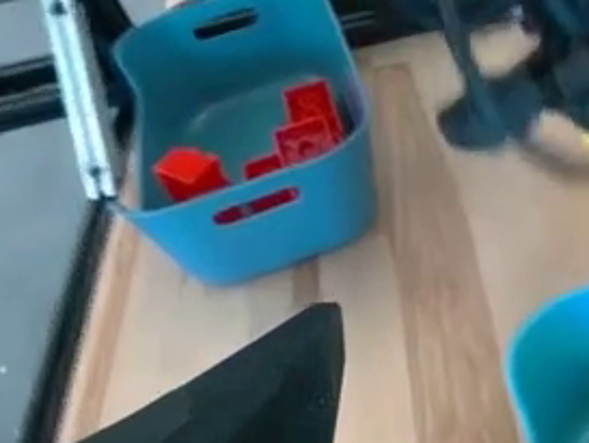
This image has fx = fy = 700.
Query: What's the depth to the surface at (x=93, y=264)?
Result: about 478 millimeters
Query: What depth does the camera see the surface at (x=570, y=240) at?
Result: about 364 millimeters
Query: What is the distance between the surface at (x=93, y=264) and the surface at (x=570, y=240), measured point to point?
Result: about 298 millimeters
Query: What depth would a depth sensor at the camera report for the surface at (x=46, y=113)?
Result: about 606 millimeters
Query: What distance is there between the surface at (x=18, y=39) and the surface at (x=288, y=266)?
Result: about 2619 millimeters
